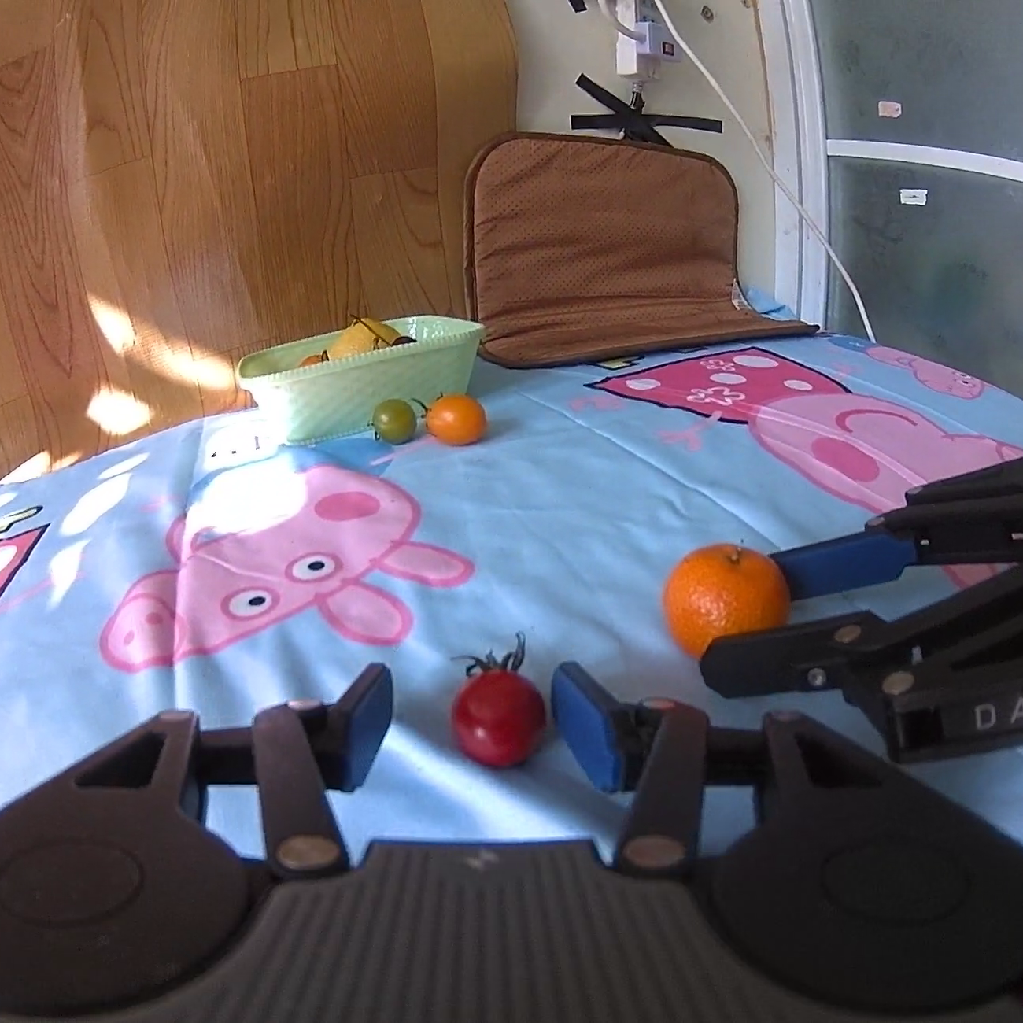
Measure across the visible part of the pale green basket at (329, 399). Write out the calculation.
Real span ≈ 15.3 cm
Edges: (255, 404), (476, 350)
Span in the image = sqrt((476 - 255)^2 + (404 - 350)^2) = 228 px
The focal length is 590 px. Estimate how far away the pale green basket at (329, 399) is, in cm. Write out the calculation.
Depth = focal length * real span / span in the image = 590 * 15.3 / 228 = 39.6 cm
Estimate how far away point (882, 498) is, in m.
0.250
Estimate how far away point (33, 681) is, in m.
0.187
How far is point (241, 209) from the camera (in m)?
0.444
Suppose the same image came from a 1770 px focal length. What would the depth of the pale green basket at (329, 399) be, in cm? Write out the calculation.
Depth = focal length * real span / span in the image = 1770 * 15.3 / 228 = 118.8 cm
